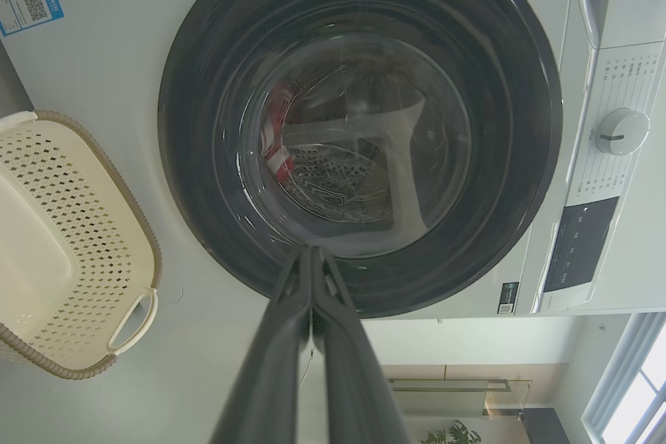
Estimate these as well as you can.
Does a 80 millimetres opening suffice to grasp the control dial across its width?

Yes

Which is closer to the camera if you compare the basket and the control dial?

The control dial

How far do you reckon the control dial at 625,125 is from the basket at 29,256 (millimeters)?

754 millimetres

